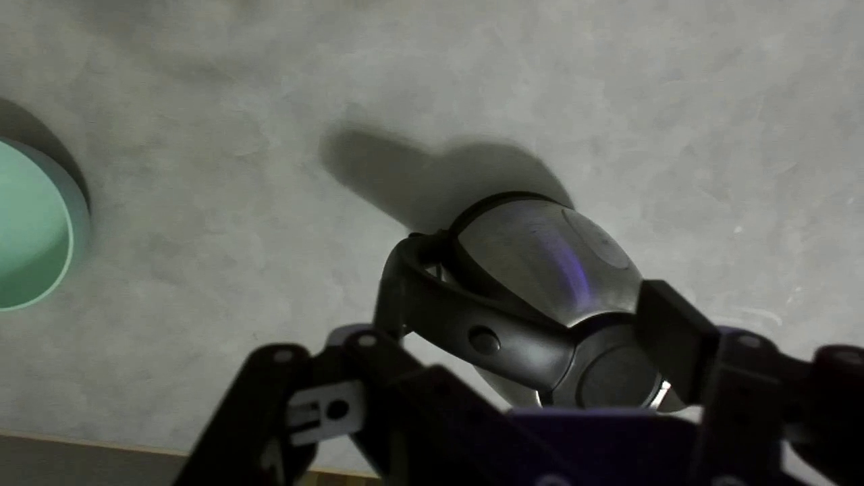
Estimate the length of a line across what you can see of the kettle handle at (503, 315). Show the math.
Actual size ≈ 12.7 cm
Edges: (383, 270), (574, 342)
Apparent size = √((574 − 383)² + (342 − 270)²) = 204 px
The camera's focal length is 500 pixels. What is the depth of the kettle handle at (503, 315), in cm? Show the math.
Distance from the camera = focal length × actual size ÷ apparent size = 500 × 12.7 ÷ 204 = 31.1 cm
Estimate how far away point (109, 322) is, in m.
0.50
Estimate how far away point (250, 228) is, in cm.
48.4
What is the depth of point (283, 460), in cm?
9.6
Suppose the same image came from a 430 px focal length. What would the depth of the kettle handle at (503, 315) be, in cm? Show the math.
Distance from the camera = focal length × actual size ÷ apparent size = 430 × 12.7 ÷ 204 = 26.8 cm
